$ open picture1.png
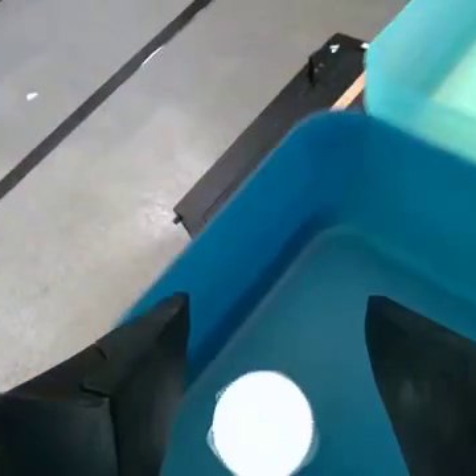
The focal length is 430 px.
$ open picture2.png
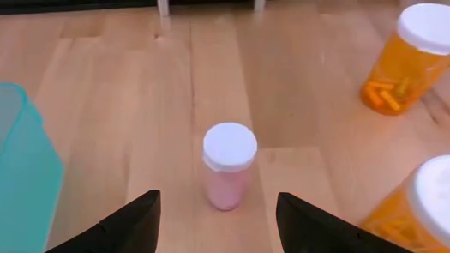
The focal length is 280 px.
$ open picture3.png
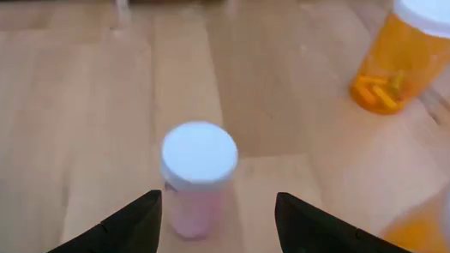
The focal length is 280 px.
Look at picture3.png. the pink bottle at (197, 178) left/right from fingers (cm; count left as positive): 0.9
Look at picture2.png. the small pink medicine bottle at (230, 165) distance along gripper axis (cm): 3.1
